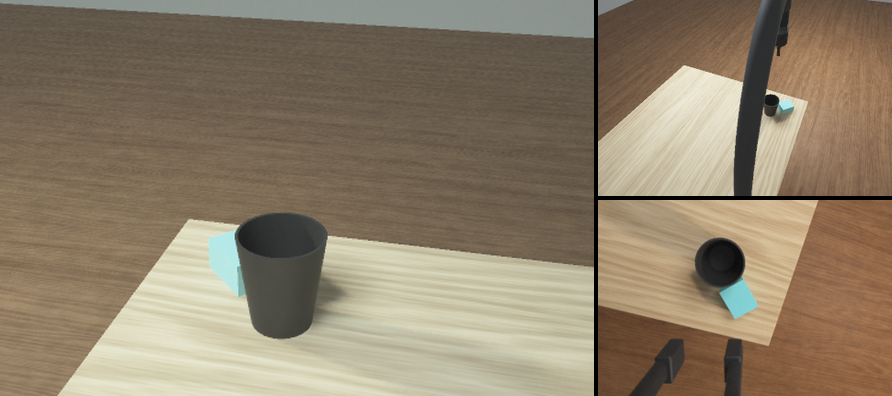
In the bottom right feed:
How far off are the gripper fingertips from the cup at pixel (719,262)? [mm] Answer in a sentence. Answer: Distance is 367 mm.
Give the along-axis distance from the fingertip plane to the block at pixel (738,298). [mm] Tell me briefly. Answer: About 337 mm, forward only.
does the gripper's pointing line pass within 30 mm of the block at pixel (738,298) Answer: no
